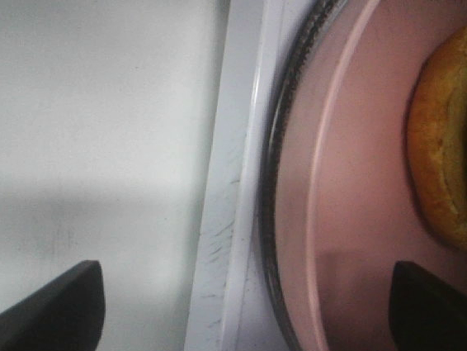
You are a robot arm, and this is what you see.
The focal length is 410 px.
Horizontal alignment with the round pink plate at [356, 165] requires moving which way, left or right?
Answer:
Right, I think.
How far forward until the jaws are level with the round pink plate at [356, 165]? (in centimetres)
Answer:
5.7 centimetres.
